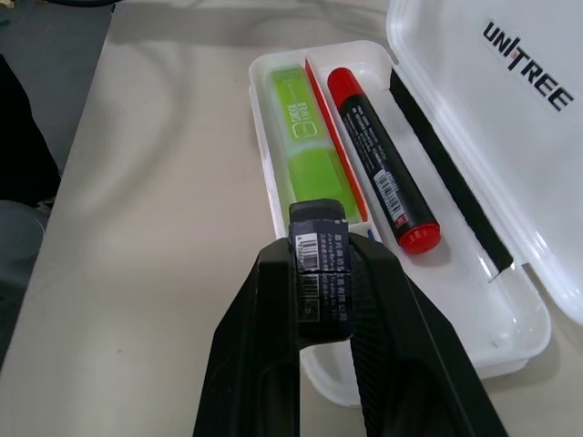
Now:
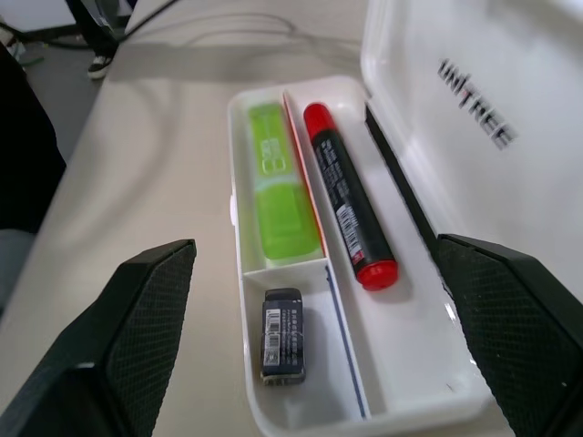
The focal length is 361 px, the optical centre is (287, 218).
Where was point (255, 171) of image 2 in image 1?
[285, 136]
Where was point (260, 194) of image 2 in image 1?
[293, 158]
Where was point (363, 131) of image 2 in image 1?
[388, 98]
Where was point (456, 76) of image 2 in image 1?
[507, 36]
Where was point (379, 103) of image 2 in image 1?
[407, 68]
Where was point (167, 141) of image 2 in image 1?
[182, 106]
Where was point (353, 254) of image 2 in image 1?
[396, 218]
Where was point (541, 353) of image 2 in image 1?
on the gripper
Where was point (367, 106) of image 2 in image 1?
[394, 72]
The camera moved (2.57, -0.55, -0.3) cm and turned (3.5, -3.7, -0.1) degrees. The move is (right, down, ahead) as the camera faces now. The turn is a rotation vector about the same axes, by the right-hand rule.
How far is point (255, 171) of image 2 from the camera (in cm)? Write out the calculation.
Same point in image 1: (285, 136)
Lens distortion: small
Corrected for the turn = (285, 136) rotated by (-3.5, 3.7, 0.1) degrees = (308, 159)
Shift in x = 308 − 255 = 53 px
Pixels from centre = 308 − 287 = 21 px
Depth = (focal length × move right − pixels from centre × move ahead) ÷ shift = (361 × 2.57 − 21 × (-0.3)) ÷ 53 = (927.77 − (-6.3)) ÷ 53 = 934.07 ÷ 53 = 17.6 cm
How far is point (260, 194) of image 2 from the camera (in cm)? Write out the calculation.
Same point in image 1: (293, 158)
Lens distortion: small
Corrected for the turn = (293, 158) rotated by (-3.5, 3.7, 0.1) degrees = (316, 180)
Shift in x = 316 − 260 = 56 px
Pixels from centre = 316 − 287 = 29 px
Depth = (focal length × move right − pixels from centre × move ahead) ÷ shift = (361 × 2.57 − 29 × (-0.3)) ÷ 56 = (927.77 − (-8.7)) ÷ 56 = 936.47 ÷ 56 = 16.7 cm
